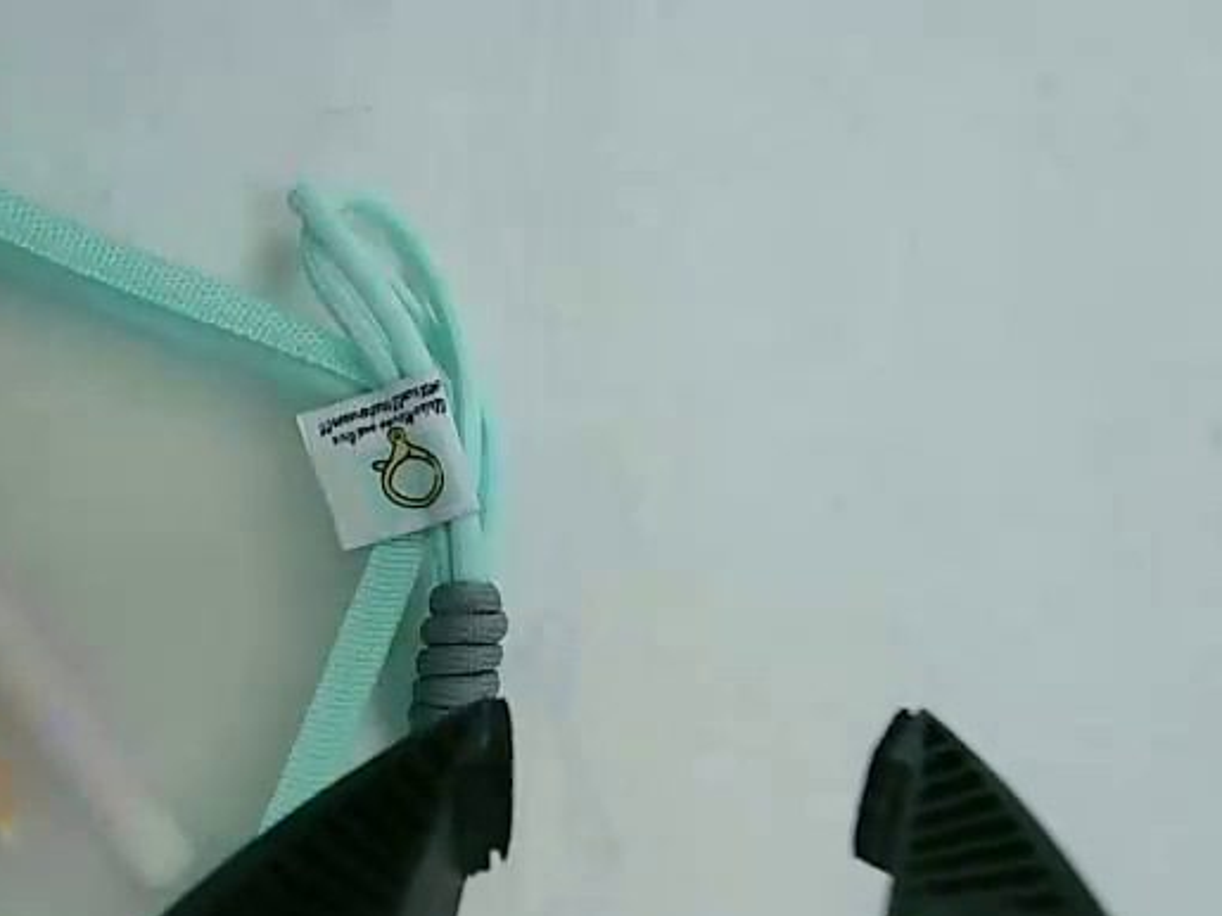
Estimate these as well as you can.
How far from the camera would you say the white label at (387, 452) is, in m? About 0.219 metres
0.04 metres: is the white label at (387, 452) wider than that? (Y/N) N
